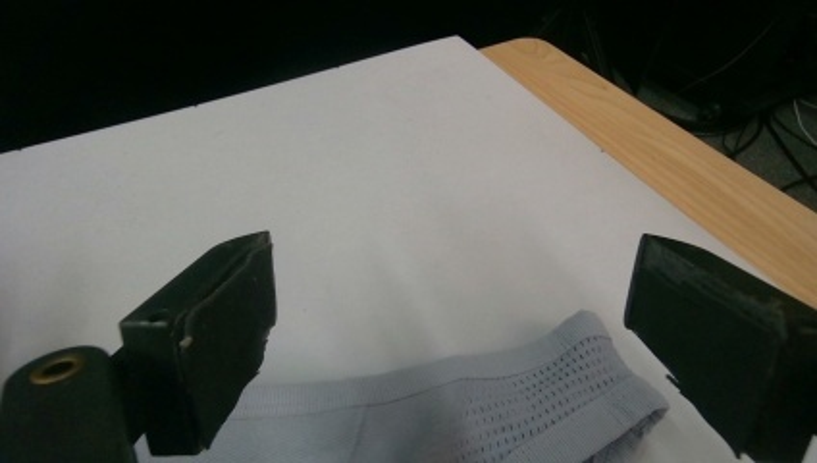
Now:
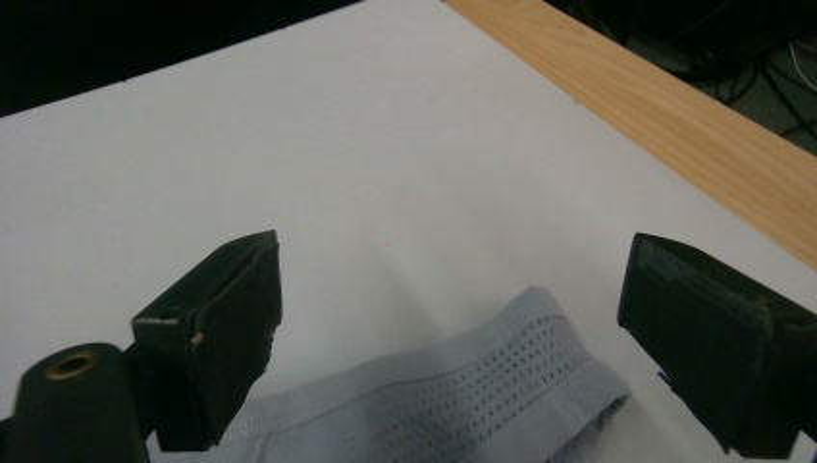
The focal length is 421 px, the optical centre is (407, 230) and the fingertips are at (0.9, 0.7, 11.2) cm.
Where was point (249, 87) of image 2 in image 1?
[307, 119]
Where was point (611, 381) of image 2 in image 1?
[651, 394]
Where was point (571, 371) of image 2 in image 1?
[615, 384]
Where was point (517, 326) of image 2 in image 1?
[568, 342]
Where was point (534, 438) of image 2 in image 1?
[579, 438]
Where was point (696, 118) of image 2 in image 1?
[707, 172]
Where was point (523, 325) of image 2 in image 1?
[574, 341]
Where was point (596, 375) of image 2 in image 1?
[637, 389]
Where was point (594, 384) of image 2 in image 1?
[636, 396]
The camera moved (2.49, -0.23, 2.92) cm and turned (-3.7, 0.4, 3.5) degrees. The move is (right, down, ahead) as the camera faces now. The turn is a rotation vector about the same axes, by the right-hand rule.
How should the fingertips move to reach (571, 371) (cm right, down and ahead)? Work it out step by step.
In image 1: (615, 384)
Lens distortion: too large to triangulate
Depth by eye: about 13.3 cm
Right of the camera = (x - centre x) * depth / focal length = (571 - 407) * 13.3 / 421 = 5.2 cm
Down from the camera = (y - centre y) * depth / focal length = (371 - 230) * 13.3 / 421 = 4.5 cm
From the fingertips = (right, down, depth) - fingertips = (5.2, 4.5, 13.3) - (0.9, 0.7, 11.2) = (4.3, 3.8, 2.1) cm
Between the fingers? no
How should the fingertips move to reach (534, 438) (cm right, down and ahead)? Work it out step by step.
In image 1: (579, 438)
Lens distortion: small
Without the rotation = (579, 438) rotated by (3.7, -0.4, -3.5) degrees = (582, 394)
Shift in x = 582 - 534 = 48 px
Pixels from centre = 582 - 407 = 175 px
Depth = (focal length * move right - pixels from centre * move ahead) / shift = (421 * 2.49 - 175 * 2.92) / 48 = (1048.29 - 511) / 48 = 537.29 / 48 = 11.2 cm
Right of the camera = (x - centre x) * depth / focal length = (534 - 407) * 11.2 / 421 = 3.4 cm
Down from the camera = (y - centre y) * depth / focal length = (438 - 230) * 11.2 / 421 = 5.5 cm
From the fingertips = (right, down, depth) - fingertips = (3.4, 5.5, 11.2) - (0.9, 0.7, 11.2) = (2.5, 4.8, 0.0) cm
Between the fingers? no
